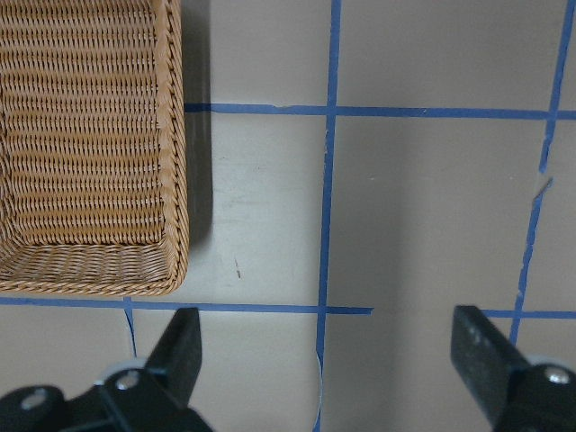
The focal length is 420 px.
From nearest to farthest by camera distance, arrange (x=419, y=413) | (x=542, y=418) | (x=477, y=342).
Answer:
(x=542, y=418) → (x=477, y=342) → (x=419, y=413)

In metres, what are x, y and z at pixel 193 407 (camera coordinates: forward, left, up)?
(0.553, 0.135, -0.254)

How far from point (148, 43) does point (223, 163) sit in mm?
143

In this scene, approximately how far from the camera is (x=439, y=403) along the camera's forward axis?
549mm

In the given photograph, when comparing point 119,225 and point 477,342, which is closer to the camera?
point 477,342

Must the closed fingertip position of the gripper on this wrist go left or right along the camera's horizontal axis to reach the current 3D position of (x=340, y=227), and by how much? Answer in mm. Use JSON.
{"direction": "right", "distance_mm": 41}

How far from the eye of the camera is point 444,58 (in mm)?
439

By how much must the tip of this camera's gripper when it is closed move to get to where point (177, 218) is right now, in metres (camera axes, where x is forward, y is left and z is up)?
(0.261, 0.129, 0.035)

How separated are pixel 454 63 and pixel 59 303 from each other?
53.5 centimetres

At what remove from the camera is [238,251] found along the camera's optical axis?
496mm

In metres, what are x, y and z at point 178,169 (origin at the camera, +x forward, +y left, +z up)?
(0.409, 0.113, 0.044)

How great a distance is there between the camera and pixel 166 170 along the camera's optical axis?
440 millimetres

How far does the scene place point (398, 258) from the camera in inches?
19.56

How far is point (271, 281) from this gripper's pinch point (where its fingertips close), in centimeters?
35.1

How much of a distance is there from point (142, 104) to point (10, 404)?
39.8cm

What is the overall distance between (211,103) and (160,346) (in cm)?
37.5

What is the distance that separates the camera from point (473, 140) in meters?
0.46

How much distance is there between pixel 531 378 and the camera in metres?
0.10

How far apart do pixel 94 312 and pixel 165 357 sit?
1.537 feet

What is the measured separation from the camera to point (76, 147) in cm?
45.5

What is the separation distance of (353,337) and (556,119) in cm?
33.9

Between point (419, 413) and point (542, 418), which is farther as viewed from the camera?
point (419, 413)

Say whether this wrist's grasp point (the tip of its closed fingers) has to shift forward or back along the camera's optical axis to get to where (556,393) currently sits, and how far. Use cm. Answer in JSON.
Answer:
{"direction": "back", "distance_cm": 6.7}

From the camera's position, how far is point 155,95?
0.44 m

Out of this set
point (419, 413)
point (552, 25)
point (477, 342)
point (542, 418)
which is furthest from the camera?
point (419, 413)

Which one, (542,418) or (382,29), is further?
(382,29)

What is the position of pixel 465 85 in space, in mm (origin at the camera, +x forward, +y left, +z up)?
(445, -180, 137)
